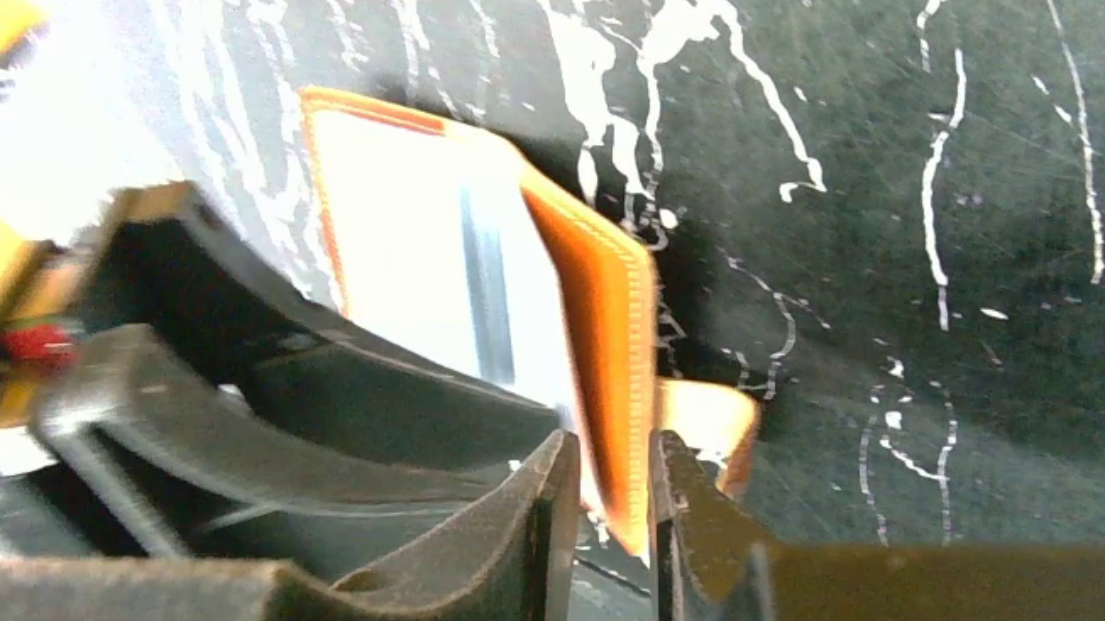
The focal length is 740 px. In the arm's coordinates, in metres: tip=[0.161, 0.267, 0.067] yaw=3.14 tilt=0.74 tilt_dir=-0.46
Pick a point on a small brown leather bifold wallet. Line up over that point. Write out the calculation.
Small brown leather bifold wallet: pixel (489, 271)
Spot straight below the gripper: (752, 337)
Error right in the image ≈ -0.084 m
Error up in the image ≈ -0.002 m
Image right, in the arm's axes = (cos(yaw), sin(yaw)) = (cos(3.14), sin(3.14)) = (-1.000, 0.002)
Image up, in the arm's axes = (-sin(yaw), cos(yaw)) = (-0.002, -1.000)
Move = error right * image right + error up * image up = -0.084 * (-1.000, 0.002) + (-0.002) * (-0.002, -1.000) = (0.084, 0.002) m
Goal = tip + move = (0.161, 0.267) + (0.084, 0.002) = (0.245, 0.269) m
Length of the move = sqrt(0.084^2 + 0.002^2) = 0.084 m
Lined up to begin with (within 0.02 m)? 0.084 >= 0.02, so no
